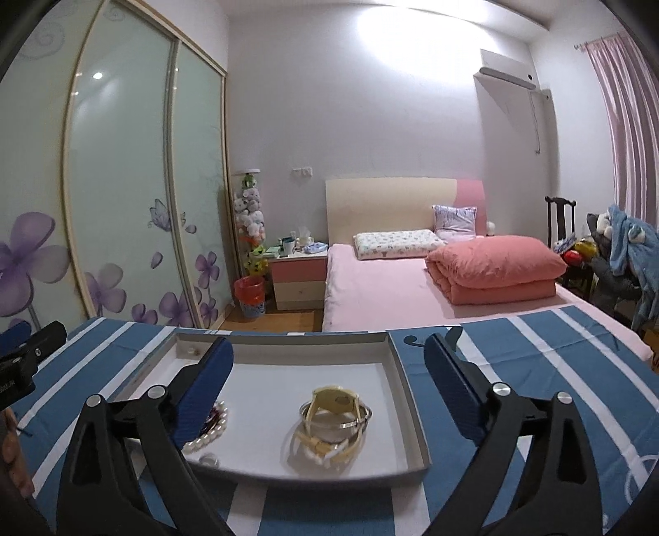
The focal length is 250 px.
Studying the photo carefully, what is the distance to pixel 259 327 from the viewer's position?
1833 millimetres

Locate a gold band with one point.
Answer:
[325,447]

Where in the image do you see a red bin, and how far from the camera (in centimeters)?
(250, 295), 191.7 centimeters

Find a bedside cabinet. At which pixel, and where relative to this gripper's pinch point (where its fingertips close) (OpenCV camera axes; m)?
(298,280), offset (-0.243, 0.067, 1.862)

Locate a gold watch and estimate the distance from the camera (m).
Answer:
(333,402), 0.228 m

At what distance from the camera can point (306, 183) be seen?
211.1 cm

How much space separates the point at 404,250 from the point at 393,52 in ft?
6.279

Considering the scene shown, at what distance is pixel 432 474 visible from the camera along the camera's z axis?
0.494ft

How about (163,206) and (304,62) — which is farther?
(304,62)

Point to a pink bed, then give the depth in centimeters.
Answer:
[391,288], 129.9 centimeters

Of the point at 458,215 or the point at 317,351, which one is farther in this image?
the point at 458,215

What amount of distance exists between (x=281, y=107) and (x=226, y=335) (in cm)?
221.4

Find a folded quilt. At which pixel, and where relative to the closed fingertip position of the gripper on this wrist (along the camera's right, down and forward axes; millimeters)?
(494,268), offset (739, -32, 839)

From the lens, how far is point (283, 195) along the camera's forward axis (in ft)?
7.042

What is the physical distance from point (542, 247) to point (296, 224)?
6.186ft

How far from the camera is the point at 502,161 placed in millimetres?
1943

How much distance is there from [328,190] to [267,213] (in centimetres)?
58.2

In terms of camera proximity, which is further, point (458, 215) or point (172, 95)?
point (458, 215)

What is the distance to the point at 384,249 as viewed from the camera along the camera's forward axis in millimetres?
1737

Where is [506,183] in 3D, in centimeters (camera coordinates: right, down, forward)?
(177.7, -84.2, 199.7)

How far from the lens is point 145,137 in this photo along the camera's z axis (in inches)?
39.34

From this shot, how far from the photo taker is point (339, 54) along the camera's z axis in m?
1.742

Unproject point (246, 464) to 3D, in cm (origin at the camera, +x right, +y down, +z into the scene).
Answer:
(-7.6, 18.1, 17.3)
